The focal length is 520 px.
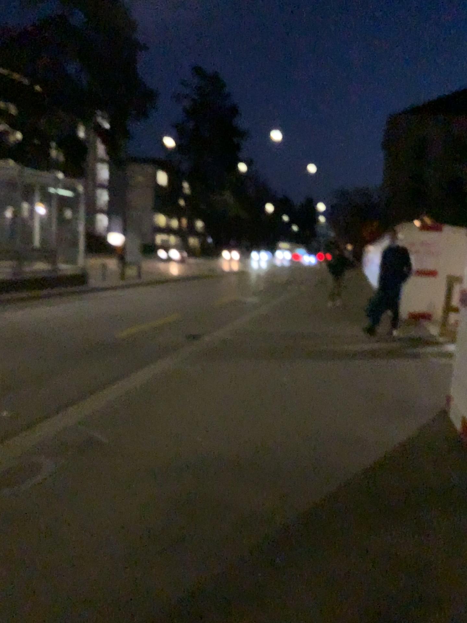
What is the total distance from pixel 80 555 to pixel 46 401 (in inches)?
99.1

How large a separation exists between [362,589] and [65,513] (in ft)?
4.71

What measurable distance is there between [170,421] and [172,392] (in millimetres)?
868

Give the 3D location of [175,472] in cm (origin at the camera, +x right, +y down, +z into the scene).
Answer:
(-34, 100, 313)

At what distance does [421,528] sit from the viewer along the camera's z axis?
261 centimetres

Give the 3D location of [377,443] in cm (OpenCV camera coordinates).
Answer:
(105, 101, 381)

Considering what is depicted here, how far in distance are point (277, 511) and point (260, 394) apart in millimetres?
2285

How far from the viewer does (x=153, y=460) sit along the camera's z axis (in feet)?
10.8

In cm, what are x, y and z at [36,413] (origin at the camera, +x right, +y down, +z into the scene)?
(-157, 87, 420)

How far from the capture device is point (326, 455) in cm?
353

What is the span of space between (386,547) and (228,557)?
0.75 metres

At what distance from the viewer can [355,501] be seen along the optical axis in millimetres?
2879

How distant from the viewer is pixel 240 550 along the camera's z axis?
2.33 metres

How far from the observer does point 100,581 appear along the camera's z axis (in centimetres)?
208

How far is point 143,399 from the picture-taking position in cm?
465

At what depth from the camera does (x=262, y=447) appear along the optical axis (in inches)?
142

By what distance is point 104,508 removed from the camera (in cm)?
265
